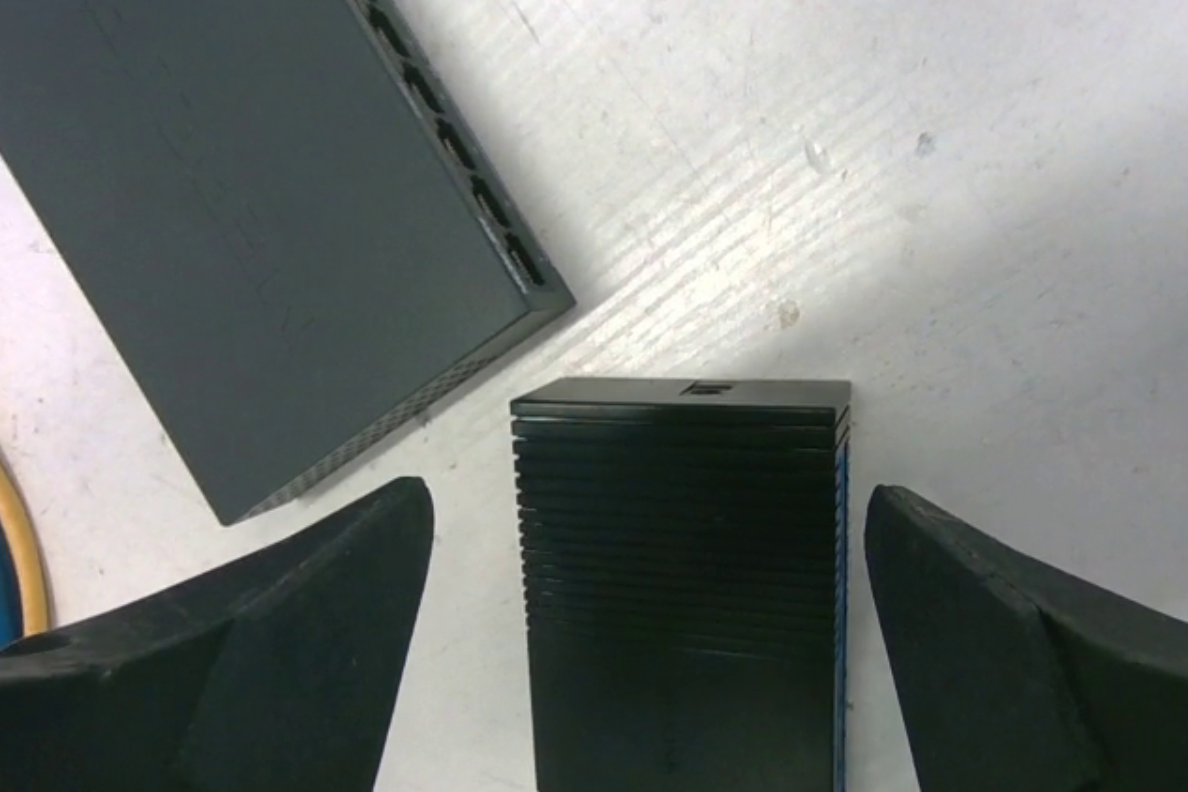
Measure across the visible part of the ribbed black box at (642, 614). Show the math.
True size ≈ 6.5 cm
Opposite edges: (528, 613), (843, 616)
Size in pixels = √((843 − 528)² + (616 − 613)²) = 315 px
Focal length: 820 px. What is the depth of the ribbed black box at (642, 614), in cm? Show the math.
Distance from the camera = focal length × true size ÷ size in pixels = 820 × 6.5 ÷ 315 = 16.9 cm
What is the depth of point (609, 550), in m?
0.165
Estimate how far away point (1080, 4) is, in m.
0.149
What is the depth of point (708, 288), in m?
0.177
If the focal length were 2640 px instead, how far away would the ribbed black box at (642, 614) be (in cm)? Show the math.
Distance from the camera = focal length × true size ÷ size in pixels = 2640 × 6.5 ÷ 315 = 54.5 cm
